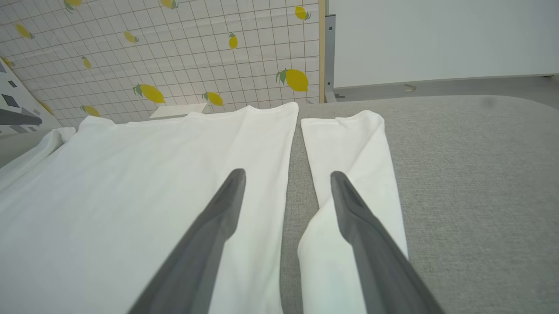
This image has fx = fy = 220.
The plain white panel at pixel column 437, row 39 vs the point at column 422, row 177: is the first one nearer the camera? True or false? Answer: false
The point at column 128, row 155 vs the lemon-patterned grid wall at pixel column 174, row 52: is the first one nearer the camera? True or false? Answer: true
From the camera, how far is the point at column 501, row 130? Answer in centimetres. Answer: Its depth is about 24.4 cm.
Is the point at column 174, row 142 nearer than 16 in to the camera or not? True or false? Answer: true
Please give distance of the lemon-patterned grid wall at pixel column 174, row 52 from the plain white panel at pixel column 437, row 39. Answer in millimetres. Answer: Roughly 1025 mm.
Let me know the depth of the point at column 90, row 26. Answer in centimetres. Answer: Maybe 70.9 cm.
